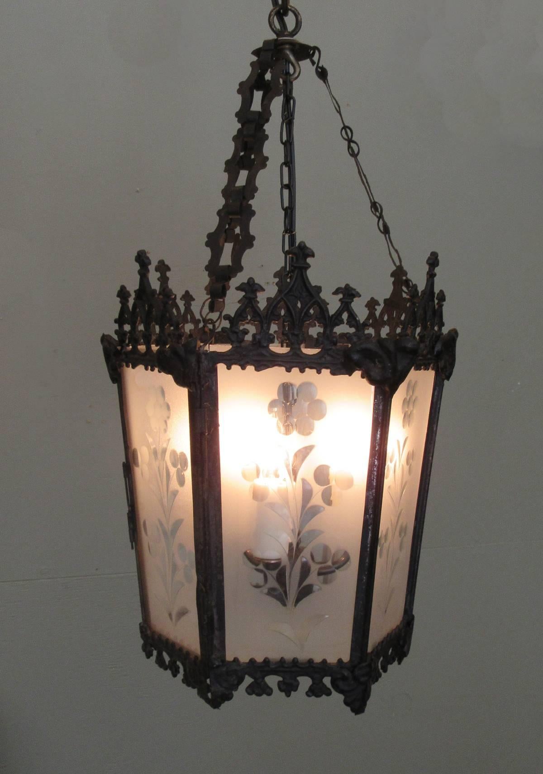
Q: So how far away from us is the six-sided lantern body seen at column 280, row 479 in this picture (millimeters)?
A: 746
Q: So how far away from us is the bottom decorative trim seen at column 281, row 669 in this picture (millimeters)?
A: 778
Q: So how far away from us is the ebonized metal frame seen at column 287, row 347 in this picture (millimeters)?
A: 787
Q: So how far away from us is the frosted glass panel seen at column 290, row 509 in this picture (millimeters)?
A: 748
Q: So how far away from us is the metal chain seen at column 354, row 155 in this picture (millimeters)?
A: 827
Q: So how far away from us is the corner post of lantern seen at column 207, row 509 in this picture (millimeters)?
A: 746
